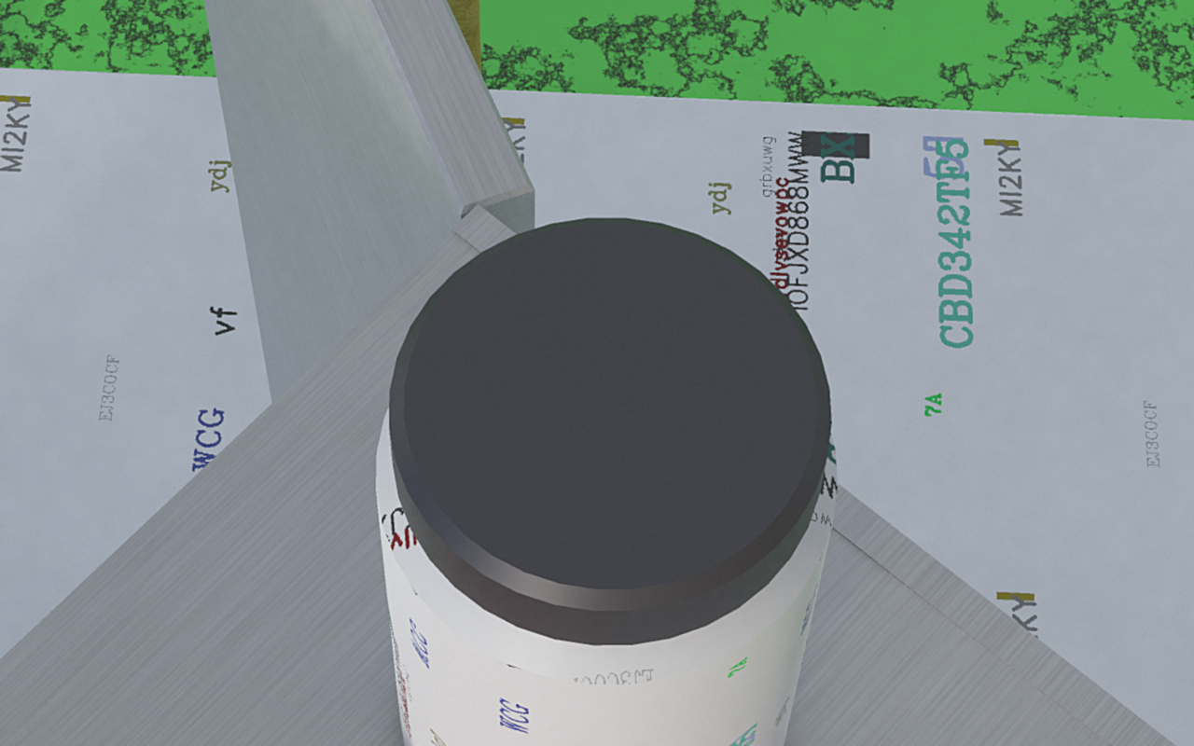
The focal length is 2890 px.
### Of the surface at x=932, y=723 and the jar at x=603, y=495, which one is farther from the camera?
(A) the jar at x=603, y=495
(B) the surface at x=932, y=723
(B)

### Looking at this photo, what's the depth of the surface at x=726, y=325?
(A) 210 mm
(B) 372 mm
(B)

### i need the depth for the surface at x=522, y=642
(A) 879 mm
(B) 370 mm
(C) 570 mm
(D) 240 mm
(B)

### Depth to the surface at x=987, y=472, please.
(A) 5087 mm
(B) 1905 mm
(C) 1166 mm
(D) 3113 mm
(C)

### Which of the surface at x=730, y=655 and the surface at x=88, y=60 is at the greater distance from the camera?
(A) the surface at x=730, y=655
(B) the surface at x=88, y=60
(B)

